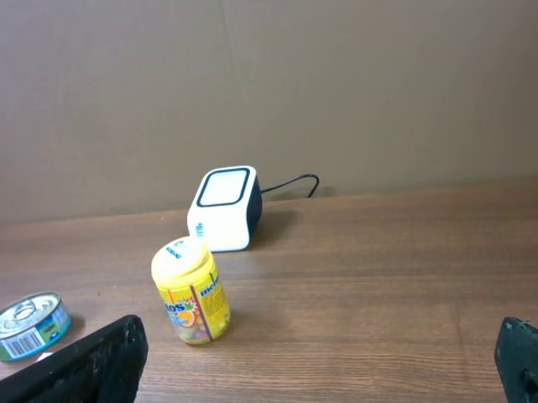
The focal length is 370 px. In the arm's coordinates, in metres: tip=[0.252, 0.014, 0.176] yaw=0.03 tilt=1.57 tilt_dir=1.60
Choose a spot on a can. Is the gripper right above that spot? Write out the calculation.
Can: at (29, 325)
Going straight down, the gripper lands: below the picture
Offset right in the picture ≈ -0.332 m
Offset up in the picture ≈ 0.214 m
Picture right, in the arm's axes = (cos(yaw), sin(yaw)) = (cos(0.03), sin(0.03)) = (1.000, 0.030)
Picture up, in the arm's axes = (-sin(yaw), cos(yaw)) = (-0.030, 1.000)
Move = offset right × picture right + offset up × picture up = -0.332 × (1.000, 0.030) + 0.214 × (-0.030, 1.000) = (-0.338, 0.204) m
Target = tip + move = (0.252, 0.014) + (-0.338, 0.204) = (-0.086, 0.218) m
Distance to move = √((-0.338)² + 0.204²) = 0.395 m
Lined up (within 0.02 m)? 0.395 ≥ 0.02, so no
